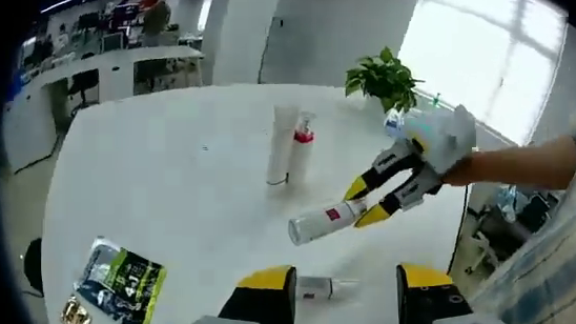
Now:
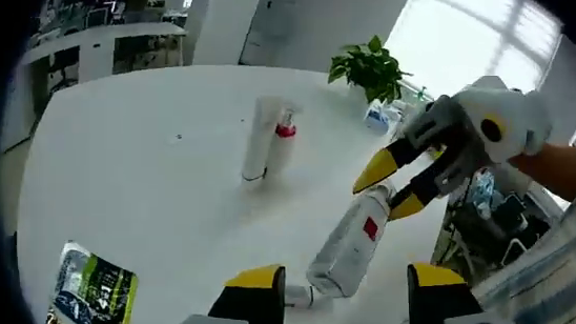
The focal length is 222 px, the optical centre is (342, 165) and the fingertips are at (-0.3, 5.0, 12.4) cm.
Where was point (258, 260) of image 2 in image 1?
[281, 255]
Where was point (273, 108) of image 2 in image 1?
[290, 115]
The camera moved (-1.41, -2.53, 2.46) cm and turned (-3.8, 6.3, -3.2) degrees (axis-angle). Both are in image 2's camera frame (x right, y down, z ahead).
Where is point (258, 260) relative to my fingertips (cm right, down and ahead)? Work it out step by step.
Same point in image 1: (281, 255)
Lens distortion: too large to triangulate
Depth: about 28.6 cm
Right of the camera: about -12.3 cm
Down from the camera: about 13.8 cm
Offset = (right, down, depth) - fingertips = (-12.3, 13.8, 28.6) - (-0.3, 5.0, 12.4) = (-12.0, 8.8, 16.2) cm
Would the fingertips close on that exact spot? no
